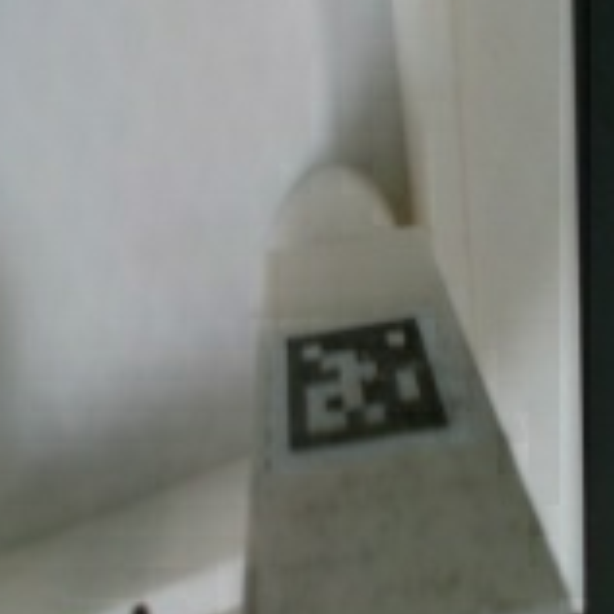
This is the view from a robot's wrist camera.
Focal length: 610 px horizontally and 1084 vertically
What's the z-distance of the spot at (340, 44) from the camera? 0.130 metres
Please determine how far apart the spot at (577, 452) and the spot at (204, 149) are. 0.086 metres
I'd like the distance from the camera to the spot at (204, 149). 0.132 metres
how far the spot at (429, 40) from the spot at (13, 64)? 0.083 metres
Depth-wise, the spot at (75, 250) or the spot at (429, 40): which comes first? the spot at (429, 40)
